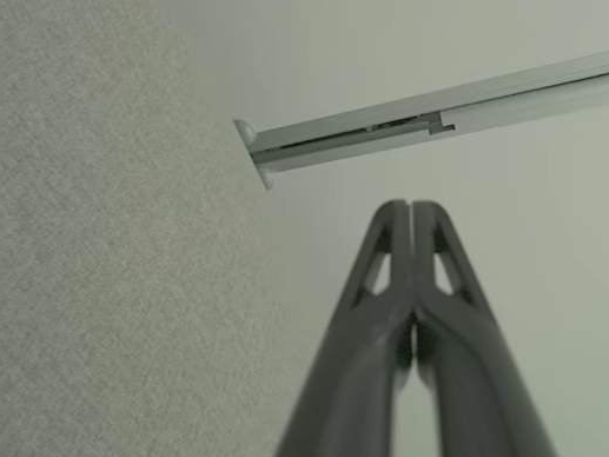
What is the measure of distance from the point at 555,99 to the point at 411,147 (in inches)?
8.08

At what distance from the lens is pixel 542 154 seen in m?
0.755

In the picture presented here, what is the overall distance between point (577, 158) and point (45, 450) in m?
0.728

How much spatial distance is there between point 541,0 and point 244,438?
578mm

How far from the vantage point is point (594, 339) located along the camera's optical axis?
954 mm

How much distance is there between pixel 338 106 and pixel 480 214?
0.880 ft

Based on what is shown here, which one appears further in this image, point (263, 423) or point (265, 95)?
point (265, 95)

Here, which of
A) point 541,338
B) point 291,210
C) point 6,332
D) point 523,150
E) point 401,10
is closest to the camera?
point 6,332

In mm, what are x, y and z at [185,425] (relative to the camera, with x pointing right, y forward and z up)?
(-52, 289, -90)

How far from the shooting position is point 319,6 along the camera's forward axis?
681 millimetres

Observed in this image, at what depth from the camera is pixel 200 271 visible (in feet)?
1.082

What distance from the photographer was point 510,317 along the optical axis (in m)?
0.933

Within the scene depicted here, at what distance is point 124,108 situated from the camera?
0.296 m

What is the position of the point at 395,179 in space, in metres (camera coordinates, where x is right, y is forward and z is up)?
(0.131, 0.815, 0.070)

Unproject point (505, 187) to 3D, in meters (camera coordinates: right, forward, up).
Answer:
(0.290, 0.795, 0.057)

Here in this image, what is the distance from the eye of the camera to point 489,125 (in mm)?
742

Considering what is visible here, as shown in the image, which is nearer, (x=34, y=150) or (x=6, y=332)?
(x=6, y=332)

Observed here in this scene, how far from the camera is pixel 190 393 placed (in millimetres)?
296

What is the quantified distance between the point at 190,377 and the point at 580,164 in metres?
0.654

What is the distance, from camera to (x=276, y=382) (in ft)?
1.280

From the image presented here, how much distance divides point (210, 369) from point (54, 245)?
11.6 cm

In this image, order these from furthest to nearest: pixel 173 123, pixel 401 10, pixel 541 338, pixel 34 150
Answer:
pixel 541 338
pixel 401 10
pixel 173 123
pixel 34 150

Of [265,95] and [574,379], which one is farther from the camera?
[574,379]
